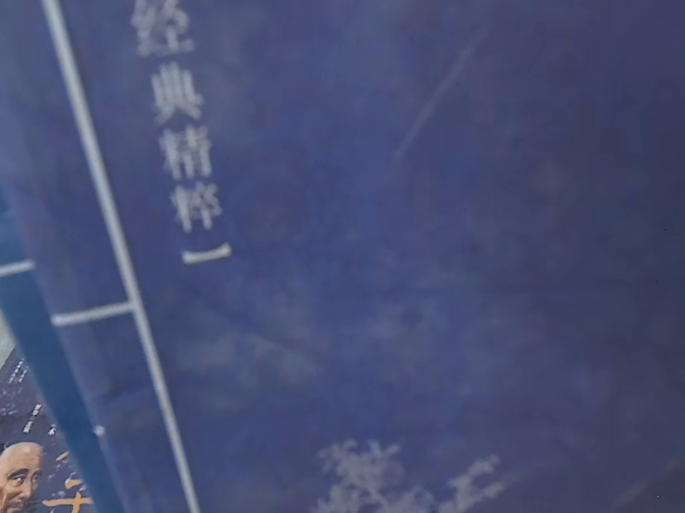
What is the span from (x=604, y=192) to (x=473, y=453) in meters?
0.034

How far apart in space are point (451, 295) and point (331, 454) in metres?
0.024

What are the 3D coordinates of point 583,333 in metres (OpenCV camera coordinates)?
(0.029, 0.009, 0.071)

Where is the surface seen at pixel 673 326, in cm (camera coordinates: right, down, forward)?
(4.1, 0.8, 7.4)

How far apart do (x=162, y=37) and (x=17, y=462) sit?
1.342 feet

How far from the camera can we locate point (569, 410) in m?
0.075

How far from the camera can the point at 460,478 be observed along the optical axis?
0.249 ft

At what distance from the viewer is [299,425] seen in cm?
6.8

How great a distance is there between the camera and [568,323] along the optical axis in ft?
0.229

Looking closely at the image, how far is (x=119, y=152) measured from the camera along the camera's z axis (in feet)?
0.173

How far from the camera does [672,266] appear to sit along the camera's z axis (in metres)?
0.070

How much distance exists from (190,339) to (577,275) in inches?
1.76

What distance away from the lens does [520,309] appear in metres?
0.068

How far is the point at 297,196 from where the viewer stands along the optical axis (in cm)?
5.8

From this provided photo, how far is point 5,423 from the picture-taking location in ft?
1.271

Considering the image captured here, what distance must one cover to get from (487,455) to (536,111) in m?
0.042

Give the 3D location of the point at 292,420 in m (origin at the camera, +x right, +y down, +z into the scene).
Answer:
(-0.006, 0.019, 0.068)

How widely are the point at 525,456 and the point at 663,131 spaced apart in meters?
0.041
